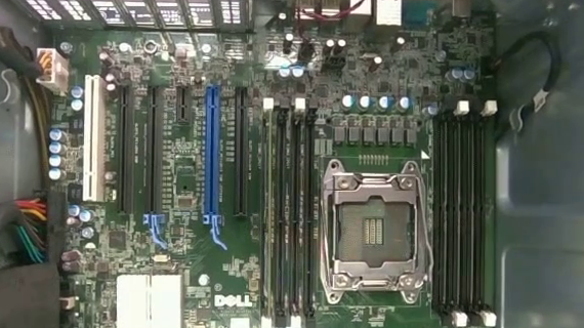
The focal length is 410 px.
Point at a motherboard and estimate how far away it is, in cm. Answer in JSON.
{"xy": [279, 190], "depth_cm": 28.9}
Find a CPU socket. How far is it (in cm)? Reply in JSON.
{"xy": [375, 236], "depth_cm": 28.9}
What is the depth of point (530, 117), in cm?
26.4
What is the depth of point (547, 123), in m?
0.25
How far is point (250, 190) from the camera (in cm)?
28.9
